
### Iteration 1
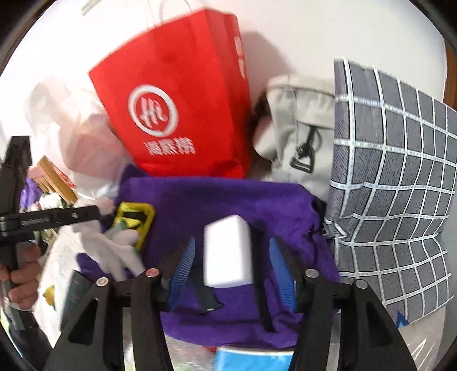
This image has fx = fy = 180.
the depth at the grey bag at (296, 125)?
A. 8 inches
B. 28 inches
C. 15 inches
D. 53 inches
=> A
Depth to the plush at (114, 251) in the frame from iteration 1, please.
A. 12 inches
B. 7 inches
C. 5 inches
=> B

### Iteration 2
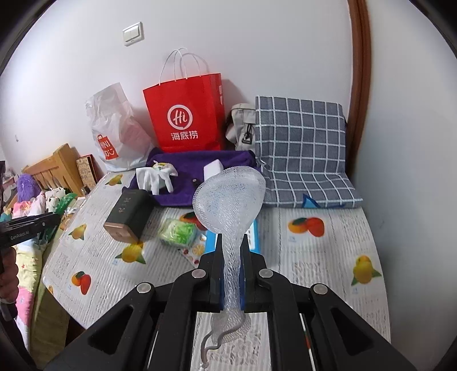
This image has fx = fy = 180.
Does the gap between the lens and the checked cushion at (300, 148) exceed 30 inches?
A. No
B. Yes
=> A
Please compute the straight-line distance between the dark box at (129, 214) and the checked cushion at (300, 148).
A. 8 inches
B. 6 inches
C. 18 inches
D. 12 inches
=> C

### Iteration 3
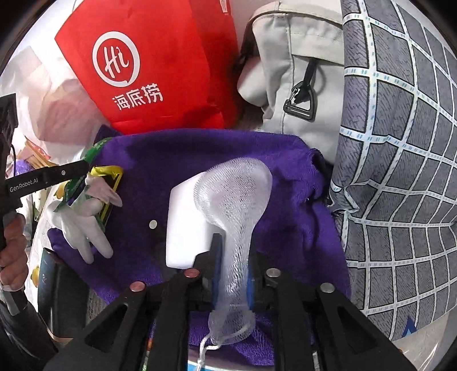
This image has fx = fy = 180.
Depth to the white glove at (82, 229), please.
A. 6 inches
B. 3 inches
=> A
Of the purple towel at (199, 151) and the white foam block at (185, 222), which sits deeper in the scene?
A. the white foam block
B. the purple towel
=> B
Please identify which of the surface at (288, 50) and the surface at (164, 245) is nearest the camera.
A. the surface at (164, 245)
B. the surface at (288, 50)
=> B
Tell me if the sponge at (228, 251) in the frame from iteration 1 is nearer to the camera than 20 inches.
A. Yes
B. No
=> A
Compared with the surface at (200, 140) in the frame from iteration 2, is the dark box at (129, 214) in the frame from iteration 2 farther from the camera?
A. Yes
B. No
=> B
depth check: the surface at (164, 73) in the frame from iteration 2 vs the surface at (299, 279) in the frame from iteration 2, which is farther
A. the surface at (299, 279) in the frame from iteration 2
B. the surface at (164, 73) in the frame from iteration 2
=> B
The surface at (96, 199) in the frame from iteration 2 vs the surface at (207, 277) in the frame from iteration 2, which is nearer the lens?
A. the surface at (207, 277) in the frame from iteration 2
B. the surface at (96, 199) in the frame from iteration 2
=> A
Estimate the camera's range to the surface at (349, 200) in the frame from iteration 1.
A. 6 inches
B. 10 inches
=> A
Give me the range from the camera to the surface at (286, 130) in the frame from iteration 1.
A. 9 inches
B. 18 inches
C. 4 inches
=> A
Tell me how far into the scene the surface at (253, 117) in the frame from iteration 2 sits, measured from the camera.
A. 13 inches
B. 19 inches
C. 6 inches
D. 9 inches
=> B
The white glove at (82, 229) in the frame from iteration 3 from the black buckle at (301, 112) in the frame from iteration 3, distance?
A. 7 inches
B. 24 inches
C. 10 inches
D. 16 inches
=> C
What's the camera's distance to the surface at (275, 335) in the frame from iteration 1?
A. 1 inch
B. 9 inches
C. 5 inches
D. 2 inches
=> C
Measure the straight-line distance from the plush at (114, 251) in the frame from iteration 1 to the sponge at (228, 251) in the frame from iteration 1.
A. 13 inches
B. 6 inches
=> B
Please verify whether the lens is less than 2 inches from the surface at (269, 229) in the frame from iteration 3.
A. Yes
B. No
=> B
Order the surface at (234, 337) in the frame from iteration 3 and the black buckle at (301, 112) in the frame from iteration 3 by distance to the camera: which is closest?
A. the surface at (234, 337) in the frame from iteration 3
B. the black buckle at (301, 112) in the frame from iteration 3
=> A
